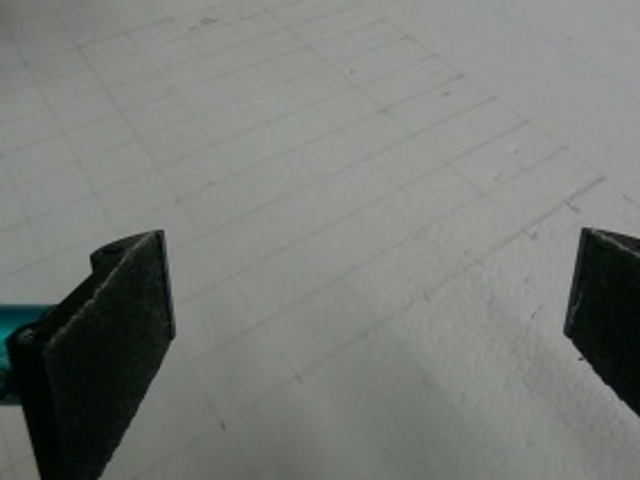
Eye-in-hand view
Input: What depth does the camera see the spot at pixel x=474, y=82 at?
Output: 22.5 centimeters
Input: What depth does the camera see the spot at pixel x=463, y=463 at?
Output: 12.6 centimeters
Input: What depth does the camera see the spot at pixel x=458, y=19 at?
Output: 26.0 centimeters
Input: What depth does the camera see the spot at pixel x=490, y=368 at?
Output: 14.2 centimeters
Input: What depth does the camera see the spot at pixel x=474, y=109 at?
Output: 21.4 centimeters
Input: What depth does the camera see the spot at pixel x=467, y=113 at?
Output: 21.2 centimeters
